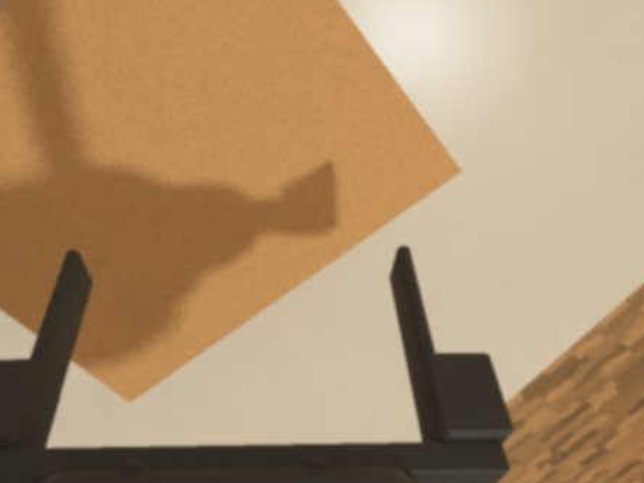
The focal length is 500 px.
[request] Between the spot at pixel (27, 287) and the box at (155, 126), what's the distance, in cm? A rough figure will do. Digits only.
[reply] 8
[request] I want to know how far the spot at pixel (78, 227) is from the camera. In cm, please. A rough figure will do. Digits only.
[reply] 18
[request] Please identify which of the spot at pixel (332, 271) and the box at (155, 126) is nearest the camera.
[reply] box at (155, 126)
